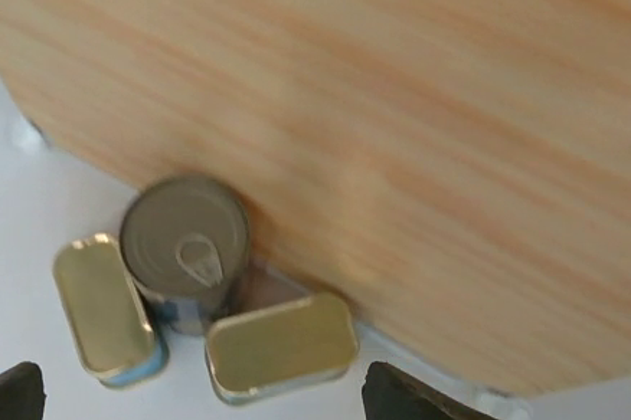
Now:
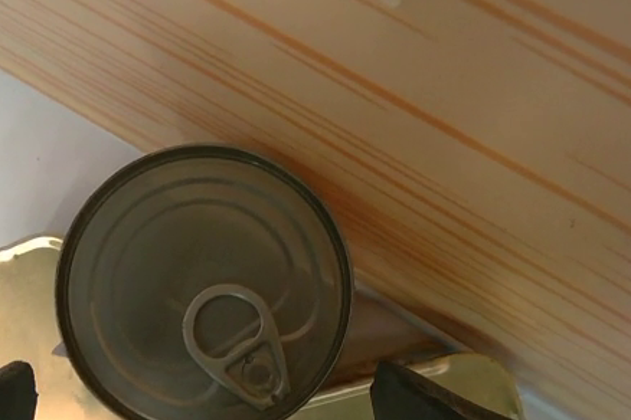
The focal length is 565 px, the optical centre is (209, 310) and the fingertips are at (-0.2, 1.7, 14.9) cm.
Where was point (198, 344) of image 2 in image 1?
[182, 260]
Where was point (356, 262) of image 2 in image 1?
[265, 252]
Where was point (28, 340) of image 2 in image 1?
[90, 289]
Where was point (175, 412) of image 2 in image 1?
[172, 288]
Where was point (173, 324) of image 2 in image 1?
[171, 252]
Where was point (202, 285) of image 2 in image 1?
[184, 236]
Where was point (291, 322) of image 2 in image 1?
[224, 250]
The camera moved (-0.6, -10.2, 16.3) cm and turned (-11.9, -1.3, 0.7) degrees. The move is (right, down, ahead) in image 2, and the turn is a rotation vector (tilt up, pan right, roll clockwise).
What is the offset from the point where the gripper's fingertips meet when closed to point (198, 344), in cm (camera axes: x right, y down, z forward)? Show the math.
Match in image 1: (182, 260)
Lens distortion: small
With the camera's turn undone = (182, 260) rotated by (11.9, 1.3, -0.7) degrees = (193, 138)
Parallax in y = 138 - 344 = -206 px
Pixels from centre = 138 - 310 = -172 px
Depth = (focal length · move down - pixels from centre · move ahead) / parallax = (565 · (-10.2) - (-172) · 16.3) / (-206) = (-5763 - (-2803.6)) / (-206) = -2959.4 / (-206) = 14.4 cm
Right of the camera = (x - centre x) · depth / focal length = (198 - 209) · 14.4 / 565 = -0.3 cm
Down from the camera = (y - centre y) · depth / focal length = (344 - 310) · 14.4 / 565 = 0.9 cm
Offset = (right, down, depth) - fingertips = (-0.3, 0.9, 14.4) - (-0.2, 1.7, 14.9) = (-0.1, -0.8, -0.5) cm
Between the fingers? yes
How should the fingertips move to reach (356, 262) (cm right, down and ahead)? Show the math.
Match in image 1: (265, 252)
Lens distortion: small
With the camera's turn undone = (265, 252) rotated by (11.9, 1.3, -0.7) degrees = (279, 128)
Parallax in y = 128 - 262 = -134 px
Pixels from centre = 128 - 310 = -182 px
Depth = (focal length · move down - pixels from centre · move ahead) / parallax = (565 · (-10.2) - (-182) · 16.3) / (-134) = (-5763 - (-2966.6)) / (-134) = -2796.4 / (-134) = 20.9 cm
Right of the camera = (x - centre x) · depth / focal length = (356 - 209) · 20.9 / 565 = 5.4 cm
Down from the camera = (y - centre y) · depth / focal length = (262 - 310) · 20.9 / 565 = -1.8 cm
Offset = (right, down, depth) - fingertips = (5.4, -1.8, 20.9) - (-0.2, 1.7, 14.9) = (5.6, -3.5, 6.0) cm
Between the fingers? no
